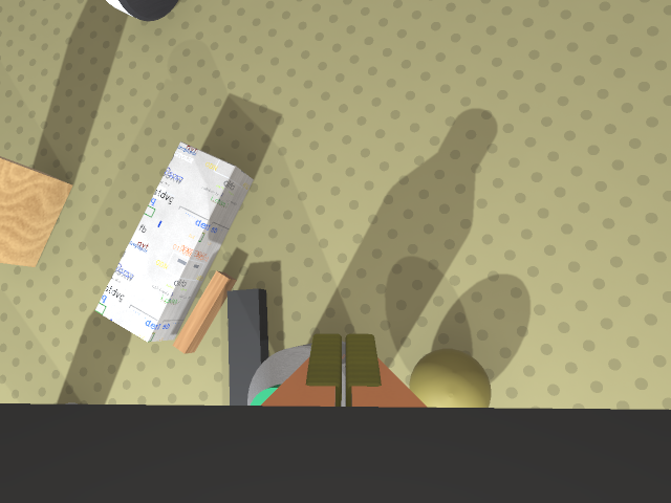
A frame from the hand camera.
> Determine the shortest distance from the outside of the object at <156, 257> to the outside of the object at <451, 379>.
About 19.6 cm
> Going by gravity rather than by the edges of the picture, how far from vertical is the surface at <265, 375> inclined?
About 36 deg
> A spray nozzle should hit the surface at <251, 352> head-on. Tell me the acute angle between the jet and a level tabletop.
About 90 deg
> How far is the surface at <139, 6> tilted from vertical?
About 0 deg
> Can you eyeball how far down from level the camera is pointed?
About 76 deg
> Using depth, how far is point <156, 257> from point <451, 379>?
About 24.9 cm
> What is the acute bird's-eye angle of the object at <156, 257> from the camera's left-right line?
About 64 deg
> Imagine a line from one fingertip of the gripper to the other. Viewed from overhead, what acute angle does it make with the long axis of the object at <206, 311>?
About 59 deg
